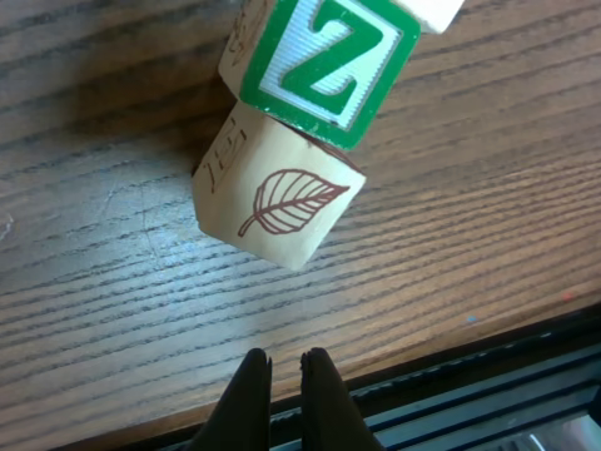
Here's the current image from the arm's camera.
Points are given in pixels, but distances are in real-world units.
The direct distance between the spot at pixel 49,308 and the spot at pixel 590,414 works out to 26.7 cm.
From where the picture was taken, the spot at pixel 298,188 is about 9.4 cm away.
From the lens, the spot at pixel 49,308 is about 12.3 cm away.
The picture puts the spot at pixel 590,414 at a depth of 22.4 cm.
